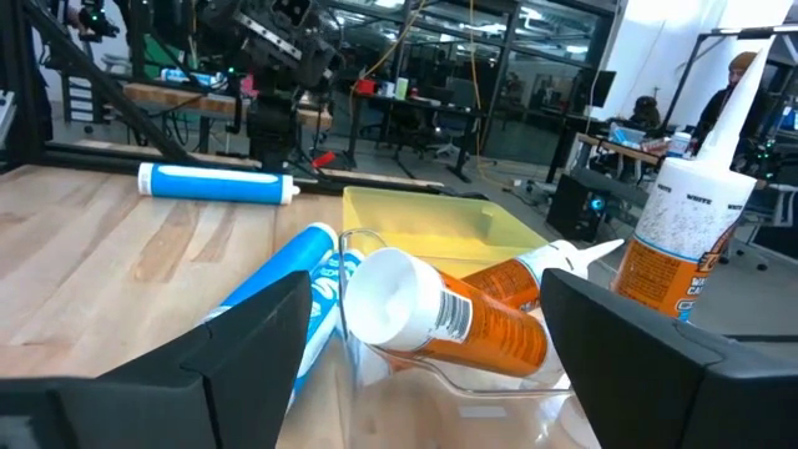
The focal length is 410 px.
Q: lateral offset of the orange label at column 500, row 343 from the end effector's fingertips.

Close to 0.048 meters to the right.

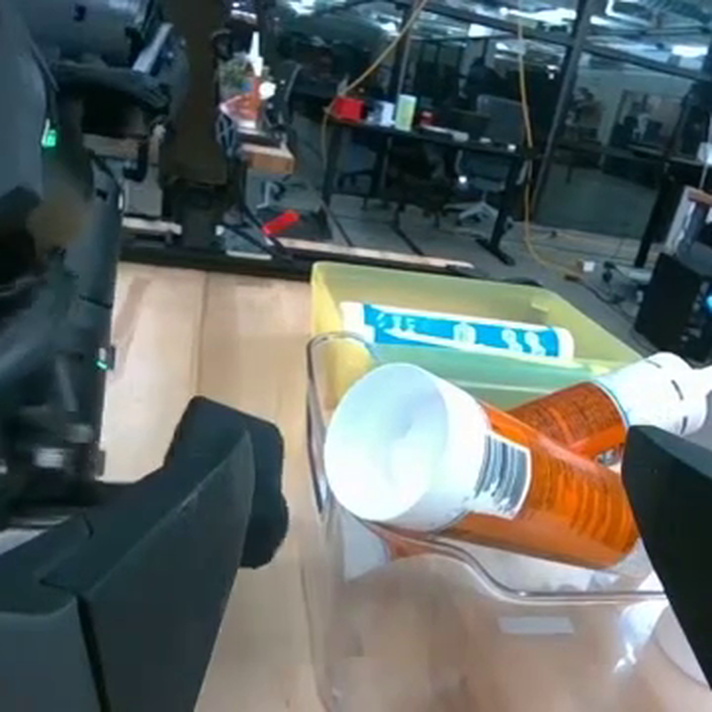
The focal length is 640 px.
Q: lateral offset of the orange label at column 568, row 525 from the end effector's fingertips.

Close to 0.051 meters to the right.

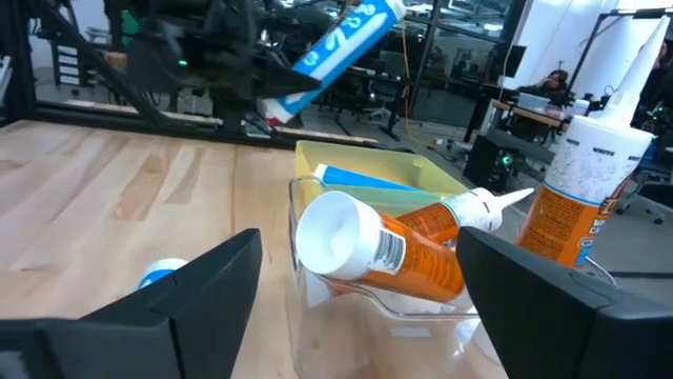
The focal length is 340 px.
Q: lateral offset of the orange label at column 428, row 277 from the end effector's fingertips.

Close to 0.052 meters to the right.

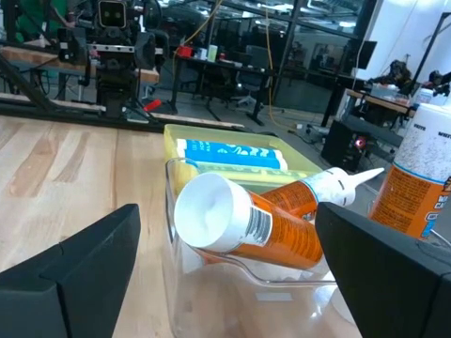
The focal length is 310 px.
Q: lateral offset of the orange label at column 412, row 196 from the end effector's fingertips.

Close to 0.160 meters to the right.

